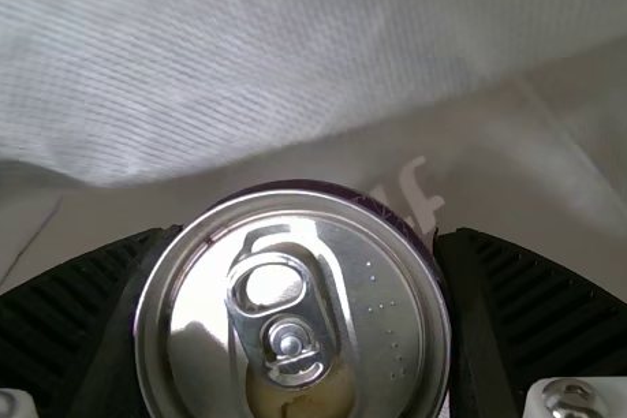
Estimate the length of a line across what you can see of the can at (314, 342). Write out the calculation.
Physical size ≈ 5.4 cm
Edges: (135, 342), (450, 342)
Size in pixels = 450 − 135 = 315 px
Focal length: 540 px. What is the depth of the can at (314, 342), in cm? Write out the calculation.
Depth = focal length × physical size ÷ size in pixels = 540 × 5.4 ÷ 315 = 9.3 cm
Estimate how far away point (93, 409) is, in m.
0.073
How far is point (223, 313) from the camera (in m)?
0.093
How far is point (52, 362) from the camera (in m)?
0.078
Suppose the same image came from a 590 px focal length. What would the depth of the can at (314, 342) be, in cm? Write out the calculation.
Depth = focal length × physical size ÷ size in pixels = 590 × 5.4 ÷ 315 = 10.1 cm
